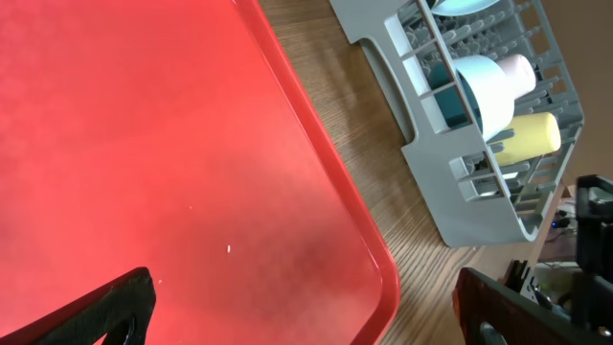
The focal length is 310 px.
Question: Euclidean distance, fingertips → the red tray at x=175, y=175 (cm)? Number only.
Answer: 19

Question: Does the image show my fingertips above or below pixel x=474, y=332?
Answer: above

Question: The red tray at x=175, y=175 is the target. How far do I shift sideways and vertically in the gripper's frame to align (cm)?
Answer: 10 left / 4 down

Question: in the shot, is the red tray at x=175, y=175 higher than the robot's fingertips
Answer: yes

